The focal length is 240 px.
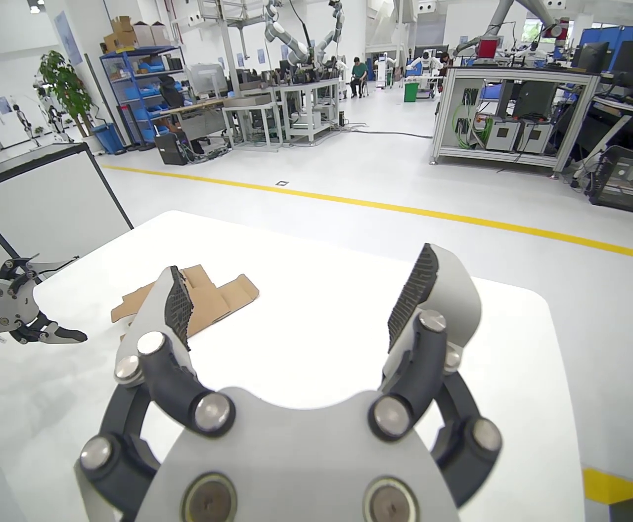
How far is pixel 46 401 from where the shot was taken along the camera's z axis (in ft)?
1.07

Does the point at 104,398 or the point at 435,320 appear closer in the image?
the point at 435,320

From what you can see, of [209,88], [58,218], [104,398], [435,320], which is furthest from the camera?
[209,88]

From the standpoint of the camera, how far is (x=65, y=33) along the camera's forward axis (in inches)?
125.37

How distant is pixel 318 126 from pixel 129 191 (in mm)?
2760

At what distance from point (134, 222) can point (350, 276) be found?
8.060 feet

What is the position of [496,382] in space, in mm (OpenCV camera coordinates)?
(242, 161, 281)

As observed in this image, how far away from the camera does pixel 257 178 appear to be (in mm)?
2754

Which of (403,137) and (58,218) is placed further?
(403,137)

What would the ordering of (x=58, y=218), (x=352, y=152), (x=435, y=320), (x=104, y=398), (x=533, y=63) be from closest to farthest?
(x=435, y=320) → (x=104, y=398) → (x=58, y=218) → (x=533, y=63) → (x=352, y=152)

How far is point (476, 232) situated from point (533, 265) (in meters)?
0.39

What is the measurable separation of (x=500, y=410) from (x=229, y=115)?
4.35 meters

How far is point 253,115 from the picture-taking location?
12.619 feet

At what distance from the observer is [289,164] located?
3048mm

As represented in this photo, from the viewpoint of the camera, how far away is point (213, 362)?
353 mm

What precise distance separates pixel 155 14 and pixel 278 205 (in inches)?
225.12

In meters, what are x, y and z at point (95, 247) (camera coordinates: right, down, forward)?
(-0.798, -0.027, 0.894)

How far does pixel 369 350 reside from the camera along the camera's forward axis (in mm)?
339

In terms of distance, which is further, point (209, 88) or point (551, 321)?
point (209, 88)

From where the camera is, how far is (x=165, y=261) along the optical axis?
575 mm

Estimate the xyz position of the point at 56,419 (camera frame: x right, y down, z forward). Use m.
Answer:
(-0.342, 0.229, 0.304)

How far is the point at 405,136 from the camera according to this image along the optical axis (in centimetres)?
352.0

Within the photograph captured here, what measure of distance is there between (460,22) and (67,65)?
23.293 feet
